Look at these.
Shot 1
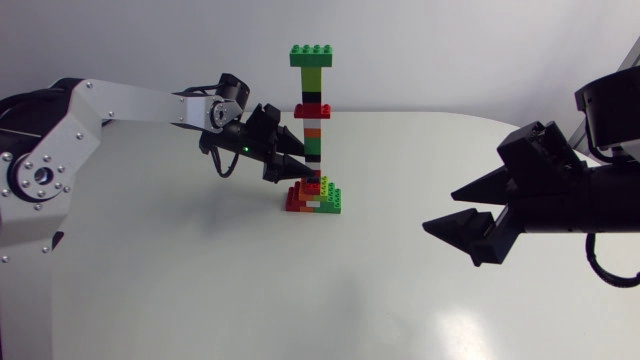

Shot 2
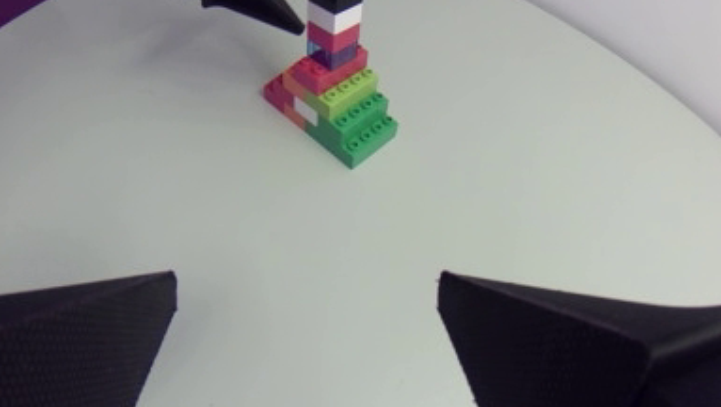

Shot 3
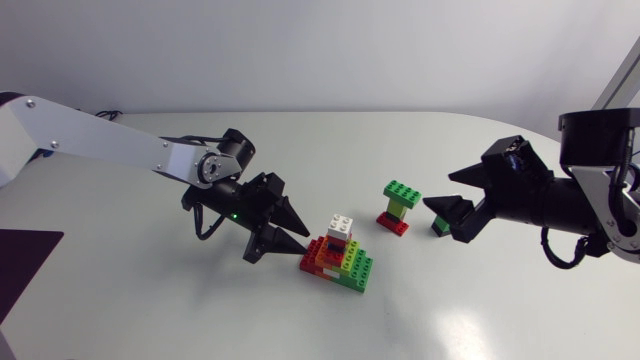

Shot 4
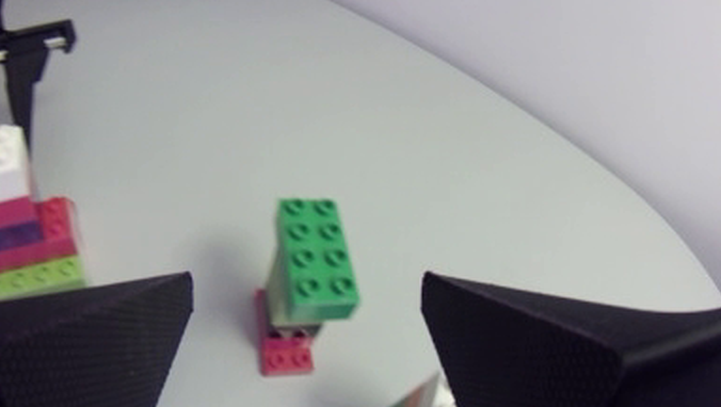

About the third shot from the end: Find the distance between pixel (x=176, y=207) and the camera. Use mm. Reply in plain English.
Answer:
Depth: 348 millimetres.
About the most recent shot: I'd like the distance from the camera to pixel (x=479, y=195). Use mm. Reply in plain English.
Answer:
Maybe 444 millimetres.
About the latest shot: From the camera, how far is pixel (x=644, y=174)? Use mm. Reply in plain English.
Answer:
The camera is 574 millimetres from pixel (x=644, y=174).
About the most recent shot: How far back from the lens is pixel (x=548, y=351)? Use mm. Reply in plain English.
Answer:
I'd say 66 millimetres.
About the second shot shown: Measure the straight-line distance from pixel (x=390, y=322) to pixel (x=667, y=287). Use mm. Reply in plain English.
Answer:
My estimate is 297 millimetres.
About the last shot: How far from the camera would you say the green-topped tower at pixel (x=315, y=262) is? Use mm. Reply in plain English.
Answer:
It's roughly 198 millimetres from the lens.
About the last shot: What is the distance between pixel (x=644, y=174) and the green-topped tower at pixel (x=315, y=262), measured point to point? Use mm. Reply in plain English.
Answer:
Estimated: 610 millimetres.
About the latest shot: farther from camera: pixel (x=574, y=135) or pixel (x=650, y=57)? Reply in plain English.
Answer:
Probably pixel (x=574, y=135).
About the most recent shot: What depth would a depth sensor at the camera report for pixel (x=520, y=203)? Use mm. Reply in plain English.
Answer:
Pixel (x=520, y=203) sits about 455 millimetres away.
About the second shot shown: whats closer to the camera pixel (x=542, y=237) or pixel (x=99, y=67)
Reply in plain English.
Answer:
Pixel (x=542, y=237) is closer to the camera.
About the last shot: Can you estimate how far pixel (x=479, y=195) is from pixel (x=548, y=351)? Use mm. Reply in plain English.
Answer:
Close to 390 millimetres.
